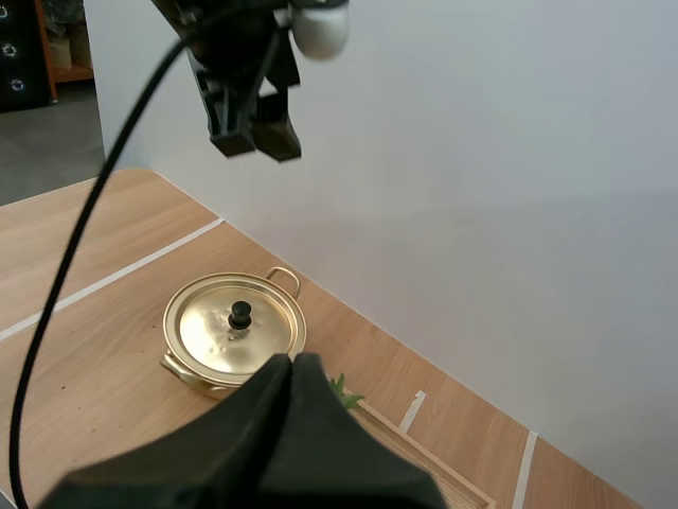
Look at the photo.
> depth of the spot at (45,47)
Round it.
I'd estimate 195 centimeters.
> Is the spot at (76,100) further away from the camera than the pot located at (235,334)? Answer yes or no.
Yes
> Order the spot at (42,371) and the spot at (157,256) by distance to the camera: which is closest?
I'd say the spot at (42,371).
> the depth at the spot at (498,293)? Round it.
Its depth is about 52 centimeters.
